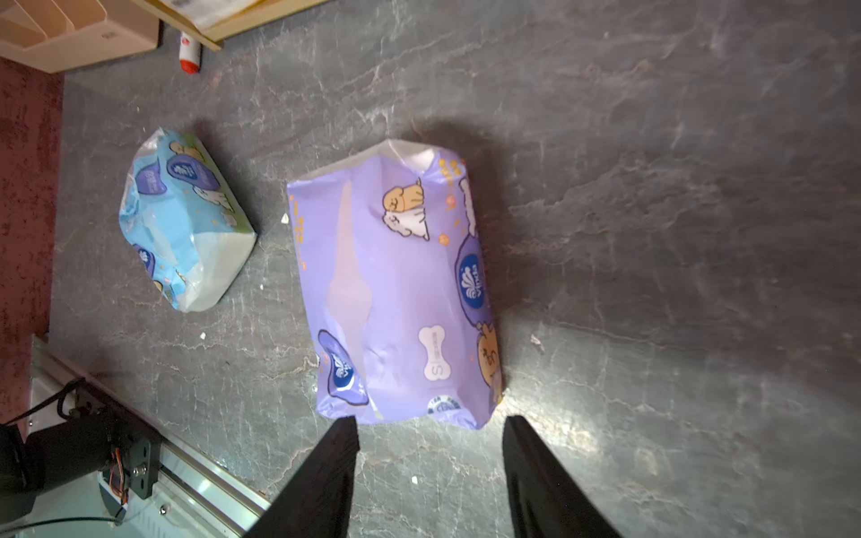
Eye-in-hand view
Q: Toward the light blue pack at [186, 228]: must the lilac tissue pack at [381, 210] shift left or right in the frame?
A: left
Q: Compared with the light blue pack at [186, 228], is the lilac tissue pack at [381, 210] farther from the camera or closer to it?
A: closer
